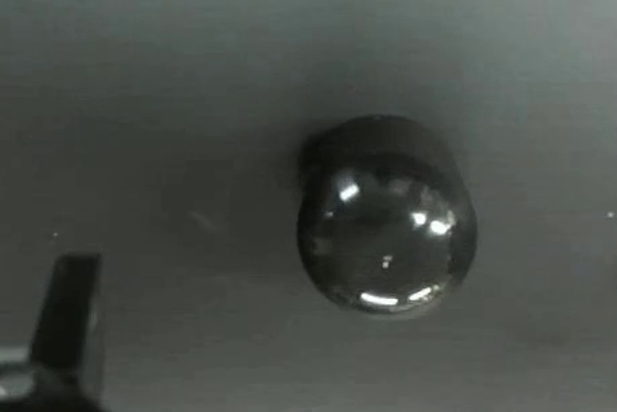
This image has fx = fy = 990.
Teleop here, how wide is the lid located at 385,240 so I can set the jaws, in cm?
4.8 cm.
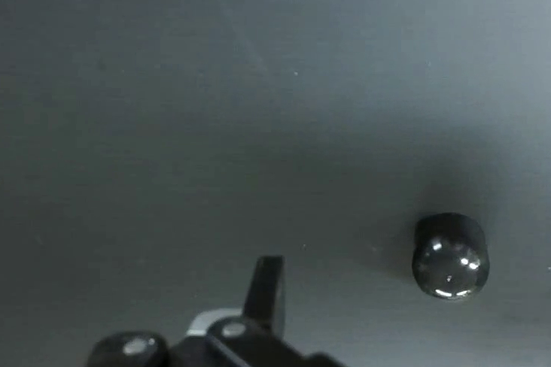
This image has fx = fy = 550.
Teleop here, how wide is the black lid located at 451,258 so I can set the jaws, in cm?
4.9 cm.
